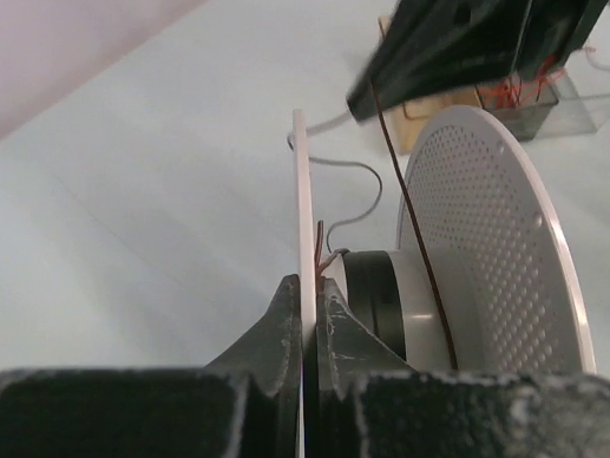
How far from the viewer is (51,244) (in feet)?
1.629

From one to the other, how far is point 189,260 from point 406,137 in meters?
0.264

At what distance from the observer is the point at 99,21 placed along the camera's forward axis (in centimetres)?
58.3

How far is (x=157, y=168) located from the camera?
0.535 m

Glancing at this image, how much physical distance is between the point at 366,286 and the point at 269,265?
303mm

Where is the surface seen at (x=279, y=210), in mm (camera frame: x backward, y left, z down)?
(-498, 28, -20)

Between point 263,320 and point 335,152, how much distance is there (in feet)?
1.445

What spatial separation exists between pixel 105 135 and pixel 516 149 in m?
0.532

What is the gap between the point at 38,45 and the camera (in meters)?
0.545

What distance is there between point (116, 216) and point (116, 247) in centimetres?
3.8

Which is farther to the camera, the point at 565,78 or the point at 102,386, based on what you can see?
the point at 565,78

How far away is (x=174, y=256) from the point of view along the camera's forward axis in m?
0.480

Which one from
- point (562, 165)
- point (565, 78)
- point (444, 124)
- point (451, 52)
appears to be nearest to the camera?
point (444, 124)

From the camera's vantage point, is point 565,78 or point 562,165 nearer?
point 562,165

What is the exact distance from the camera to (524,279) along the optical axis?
0.134 m

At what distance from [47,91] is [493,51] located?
56.3 cm

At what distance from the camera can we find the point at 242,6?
663 millimetres

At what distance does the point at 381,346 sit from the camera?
0.089 meters

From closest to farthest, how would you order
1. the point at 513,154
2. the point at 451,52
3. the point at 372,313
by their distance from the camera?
the point at 513,154 → the point at 372,313 → the point at 451,52

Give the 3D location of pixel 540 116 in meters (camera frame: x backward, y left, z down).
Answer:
(-0.481, -0.251, -0.120)

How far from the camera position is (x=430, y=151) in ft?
0.671

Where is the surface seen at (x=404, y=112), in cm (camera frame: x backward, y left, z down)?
(-47.3, -10.2, -12.0)

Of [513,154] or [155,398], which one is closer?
[155,398]
